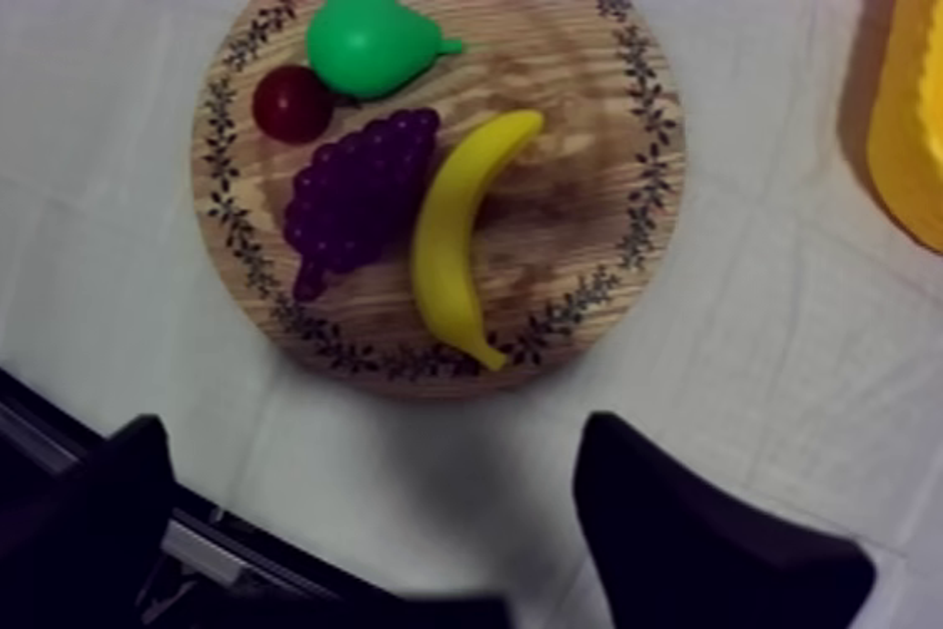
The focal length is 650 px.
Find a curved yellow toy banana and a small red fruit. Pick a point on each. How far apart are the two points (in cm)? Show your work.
Curved yellow toy banana: pixel (455, 235), depth ≈ 35.0 cm
Small red fruit: pixel (293, 101), depth ≈ 36.1 cm
Gap across the image ≈ 12.3 cm
Depth gap = 36.1 − 35.0 = 1.1 cm
Distance = √(gap across the image² + depth gap²) = √(12.3² + 1.1²) = 12.3 cm
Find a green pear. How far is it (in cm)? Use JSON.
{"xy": [372, 42], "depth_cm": 34.2}
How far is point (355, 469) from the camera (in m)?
0.401
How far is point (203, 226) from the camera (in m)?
0.404
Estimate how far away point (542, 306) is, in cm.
37.2
